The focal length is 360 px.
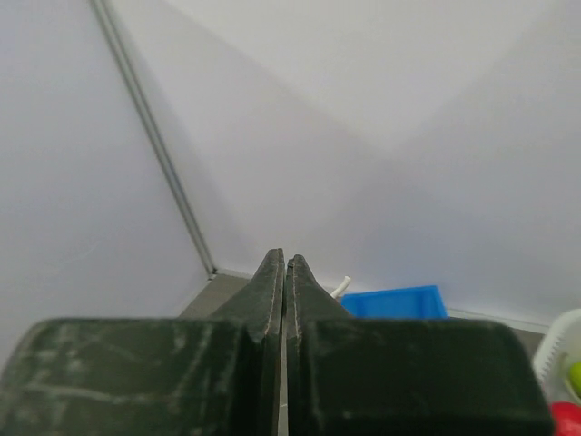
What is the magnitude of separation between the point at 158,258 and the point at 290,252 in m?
0.387

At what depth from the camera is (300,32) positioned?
66.4cm

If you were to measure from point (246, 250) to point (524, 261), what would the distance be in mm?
718

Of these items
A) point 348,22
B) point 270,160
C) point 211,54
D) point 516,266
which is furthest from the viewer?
point 270,160

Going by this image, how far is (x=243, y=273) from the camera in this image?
1.148 m

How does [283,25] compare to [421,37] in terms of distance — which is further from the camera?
[283,25]

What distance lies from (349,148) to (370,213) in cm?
16.1

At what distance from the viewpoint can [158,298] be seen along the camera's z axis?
1.040 meters

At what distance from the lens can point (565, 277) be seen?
69.2 cm

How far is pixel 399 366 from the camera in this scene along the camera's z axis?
0.032 meters

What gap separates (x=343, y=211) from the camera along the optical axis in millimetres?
846

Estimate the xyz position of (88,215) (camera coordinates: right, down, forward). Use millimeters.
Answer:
(-487, -5, 844)

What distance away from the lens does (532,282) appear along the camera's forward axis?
72.8 centimetres

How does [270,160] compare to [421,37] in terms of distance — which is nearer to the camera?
[421,37]

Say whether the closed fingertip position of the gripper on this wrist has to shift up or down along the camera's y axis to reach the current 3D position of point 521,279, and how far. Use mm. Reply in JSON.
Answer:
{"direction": "down", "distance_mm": 111}

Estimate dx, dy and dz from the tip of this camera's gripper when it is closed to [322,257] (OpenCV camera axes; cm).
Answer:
(8.6, 8.9, 81.1)

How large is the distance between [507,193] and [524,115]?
0.483 ft

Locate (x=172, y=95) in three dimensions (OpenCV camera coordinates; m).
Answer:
(-0.299, -0.306, 0.889)

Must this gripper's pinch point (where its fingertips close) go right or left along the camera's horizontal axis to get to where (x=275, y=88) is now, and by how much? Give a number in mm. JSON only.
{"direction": "left", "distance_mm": 32}

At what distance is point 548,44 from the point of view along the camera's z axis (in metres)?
0.516

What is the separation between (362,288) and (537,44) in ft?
2.125

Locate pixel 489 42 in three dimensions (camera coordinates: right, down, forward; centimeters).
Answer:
(30.6, -27.1, 54.5)

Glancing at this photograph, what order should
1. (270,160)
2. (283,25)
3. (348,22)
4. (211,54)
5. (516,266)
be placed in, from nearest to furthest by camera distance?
(348,22) → (283,25) → (516,266) → (211,54) → (270,160)

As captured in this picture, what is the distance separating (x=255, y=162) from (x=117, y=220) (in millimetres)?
387

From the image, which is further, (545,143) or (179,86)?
(179,86)

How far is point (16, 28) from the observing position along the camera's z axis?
2.274 ft

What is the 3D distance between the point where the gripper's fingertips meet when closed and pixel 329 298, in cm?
5.7
